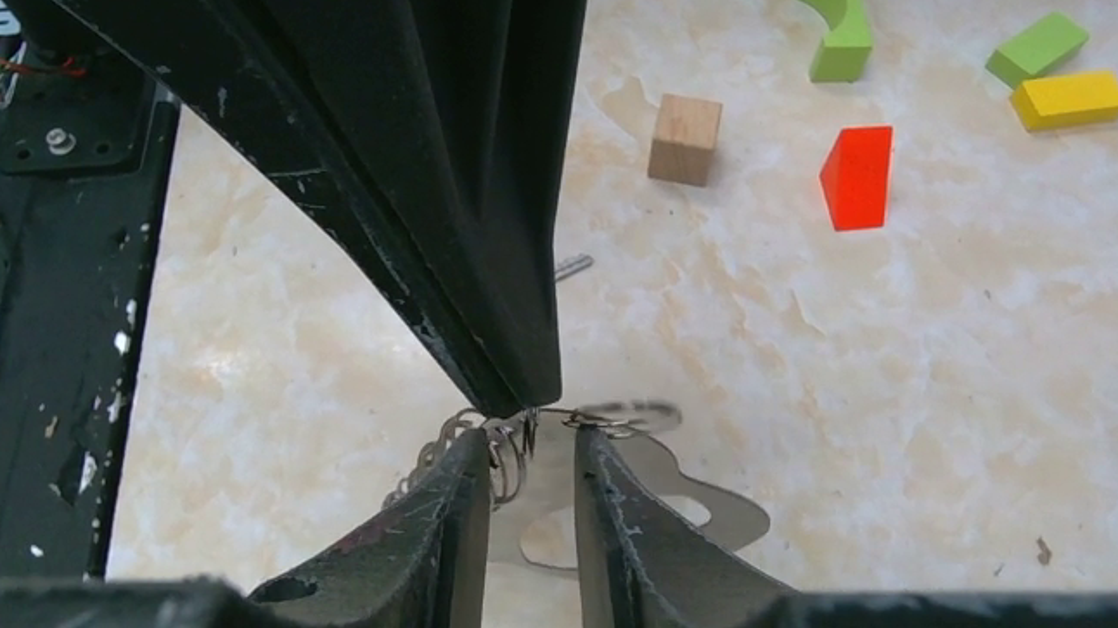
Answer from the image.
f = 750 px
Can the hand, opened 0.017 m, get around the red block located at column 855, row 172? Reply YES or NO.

NO.

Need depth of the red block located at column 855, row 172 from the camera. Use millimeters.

I'd estimate 358 mm.

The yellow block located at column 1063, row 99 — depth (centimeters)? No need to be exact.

Its depth is about 39 cm.

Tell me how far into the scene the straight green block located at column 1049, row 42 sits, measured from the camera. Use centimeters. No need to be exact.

That's 40 cm.

